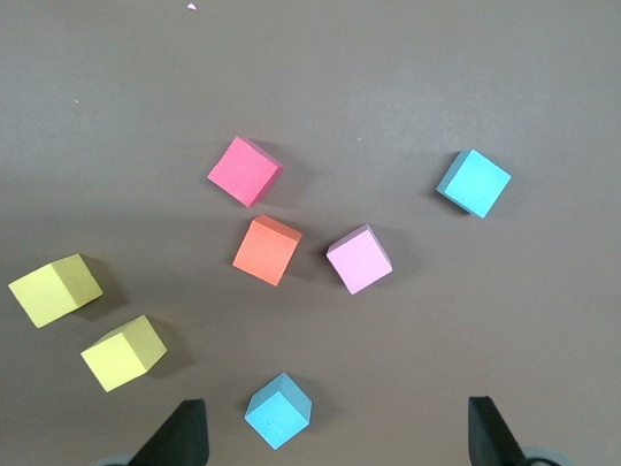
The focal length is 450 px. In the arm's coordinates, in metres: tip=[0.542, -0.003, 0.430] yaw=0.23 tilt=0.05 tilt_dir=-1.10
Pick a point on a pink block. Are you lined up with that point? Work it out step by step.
Pink block: pixel (246, 170)
Going straight down, the gripper lands at: (352, 240)
Offset right in the image ≈ -0.122 m
Offset up in the image ≈ 0.084 m
Image right, in the arm's axes = (cos(yaw), sin(yaw)) = (cos(0.23), sin(0.23)) = (0.974, 0.228)
Image up, in the arm's axes = (-sin(yaw), cos(yaw)) = (-0.228, 0.974)
Move = offset right × image right + offset up × image up = -0.122 × (0.974, 0.228) + 0.084 × (-0.228, 0.974) = (-0.138, 0.054) m
Goal = tip + move = (0.542, -0.003) + (-0.138, 0.054) = (0.404, 0.051) m
Distance to move = √((-0.138)² + 0.054²) = 0.148 m
Lined up (within 0.02 m)? 0.148 ≥ 0.02, so no
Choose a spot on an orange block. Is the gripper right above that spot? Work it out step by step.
Orange block: pixel (269, 244)
Going straight down, the gripper lands at: (352, 240)
Offset right in the image ≈ -0.100 m
Offset up in the image ≈ -0.004 m
Image right, in the arm's axes = (cos(yaw), sin(yaw)) = (cos(0.23), sin(0.23)) = (0.974, 0.228)
Image up, in the arm's axes = (-sin(yaw), cos(yaw)) = (-0.228, 0.974)
Move = offset right × image right + offset up × image up = -0.100 × (0.974, 0.228) + (-0.004) × (-0.228, 0.974) = (-0.096, -0.027) m
Goal = tip + move = (0.542, -0.003) + (-0.096, -0.027) = (0.446, -0.030) m
Distance to move = √((-0.096)² + (-0.027)²) = 0.100 m
Lined up (within 0.02 m)? 0.100 ≥ 0.02, so no
